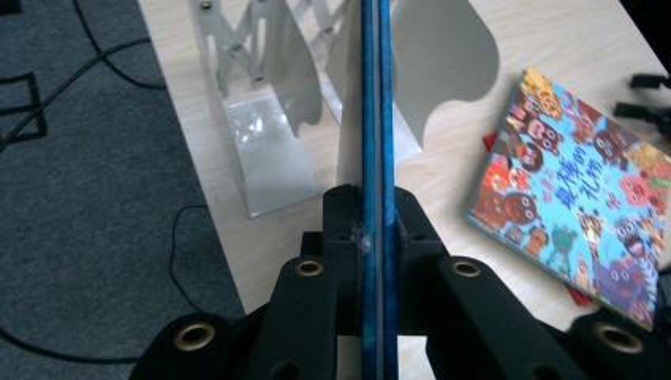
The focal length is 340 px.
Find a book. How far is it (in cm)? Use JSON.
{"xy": [568, 201], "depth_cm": 43.2}
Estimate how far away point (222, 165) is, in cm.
37.5
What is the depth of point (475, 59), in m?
0.316
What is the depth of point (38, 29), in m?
1.008
